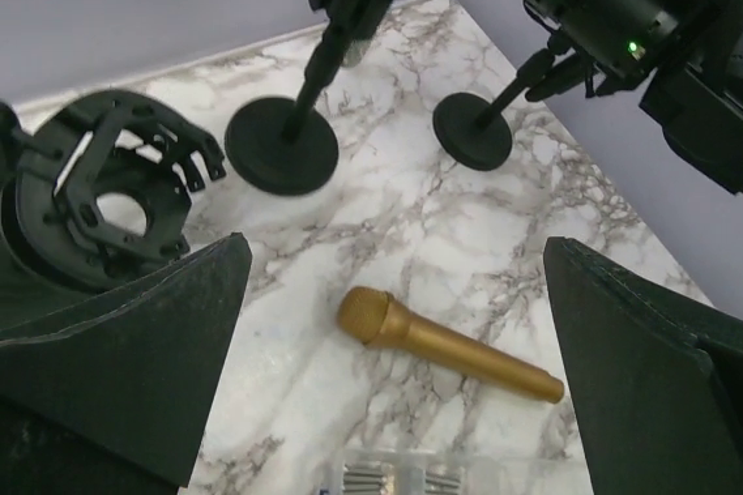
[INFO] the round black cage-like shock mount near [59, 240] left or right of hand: left
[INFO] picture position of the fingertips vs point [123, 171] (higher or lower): lower
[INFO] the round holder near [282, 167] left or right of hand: left
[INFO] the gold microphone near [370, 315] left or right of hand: left
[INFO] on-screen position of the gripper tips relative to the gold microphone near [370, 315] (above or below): above
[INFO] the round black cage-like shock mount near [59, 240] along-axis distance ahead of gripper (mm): 42
